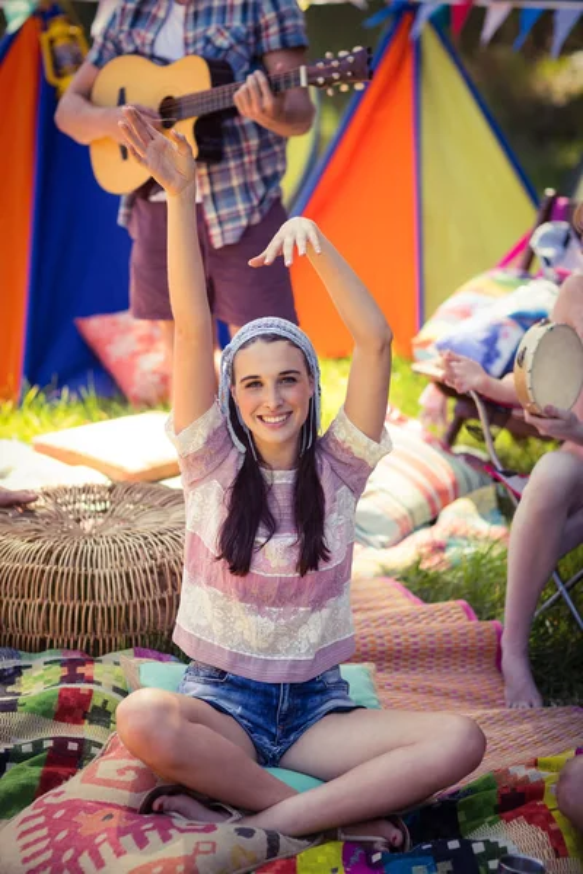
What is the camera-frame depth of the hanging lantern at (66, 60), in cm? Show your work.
Edges: (60, 15), (60, 96)
Physical span across the line of sight ≈ 33.7 cm
Apparent span = 96 - 15 = 81 px
Focal length ≈ 1180 px
Depth = focal length · physical span / apparent span = 1180 · 33.7 / 81 = 490.9 cm
